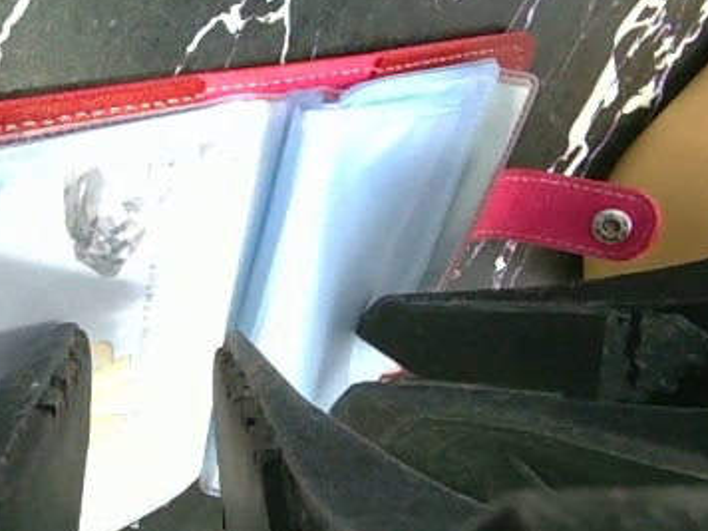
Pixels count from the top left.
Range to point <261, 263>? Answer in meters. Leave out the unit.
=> 0.179
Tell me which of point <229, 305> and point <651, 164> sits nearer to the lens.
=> point <229, 305>
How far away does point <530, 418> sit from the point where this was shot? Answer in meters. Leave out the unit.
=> 0.181
